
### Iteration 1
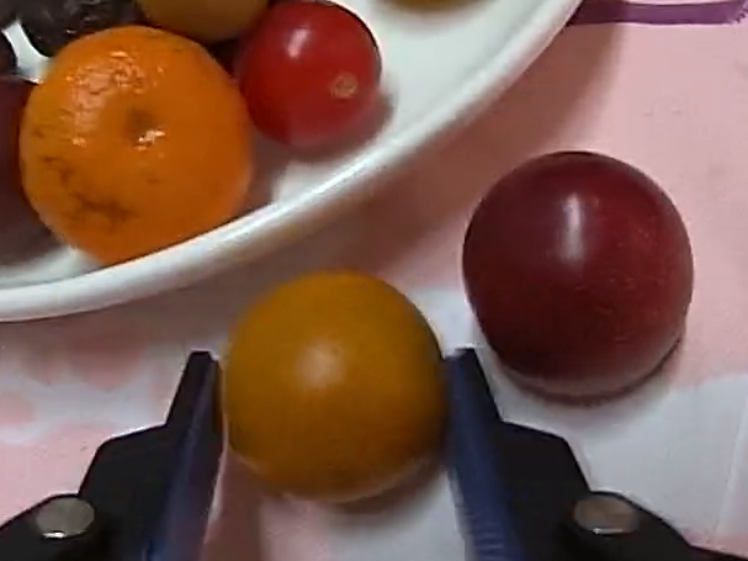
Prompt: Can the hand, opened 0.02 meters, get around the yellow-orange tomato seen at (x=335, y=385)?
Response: No


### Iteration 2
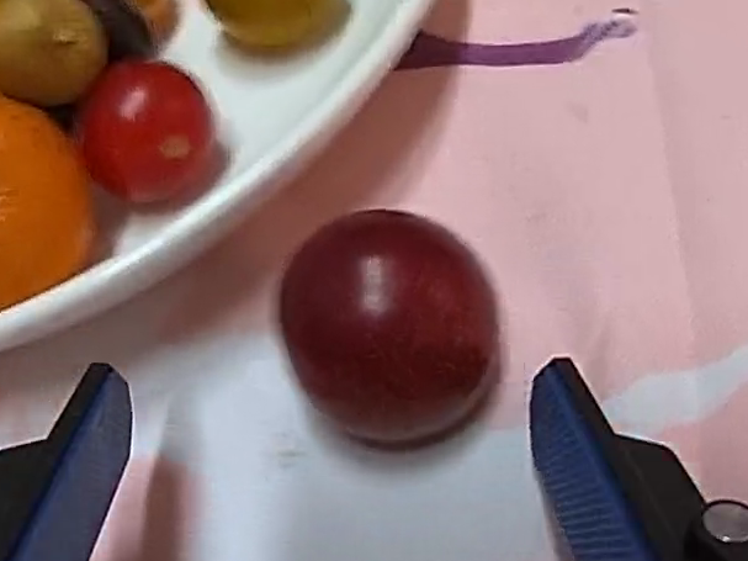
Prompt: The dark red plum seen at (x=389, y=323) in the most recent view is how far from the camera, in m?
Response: Somewhere near 0.109 meters.

